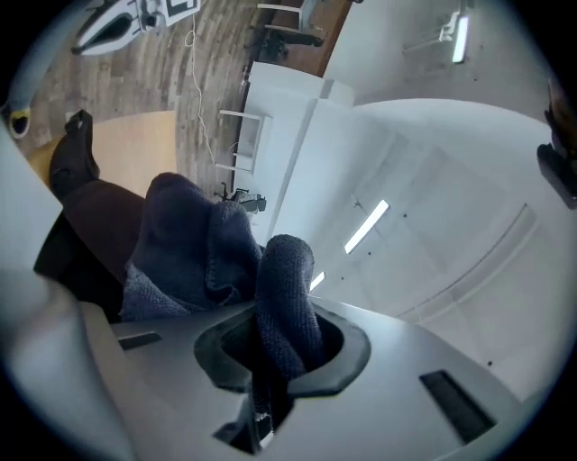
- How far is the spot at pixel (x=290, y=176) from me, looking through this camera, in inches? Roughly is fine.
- Maybe 127 inches.
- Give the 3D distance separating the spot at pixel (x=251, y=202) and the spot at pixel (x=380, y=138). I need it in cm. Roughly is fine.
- Straight line: 309 centimeters.
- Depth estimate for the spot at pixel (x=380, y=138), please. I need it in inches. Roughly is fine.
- Looks like 92 inches.
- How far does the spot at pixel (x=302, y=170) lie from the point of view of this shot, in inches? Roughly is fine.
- Its depth is about 122 inches.
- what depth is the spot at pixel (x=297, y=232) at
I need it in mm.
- The spot at pixel (x=297, y=232) sits about 4299 millimeters away.
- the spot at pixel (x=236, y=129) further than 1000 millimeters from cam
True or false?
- true
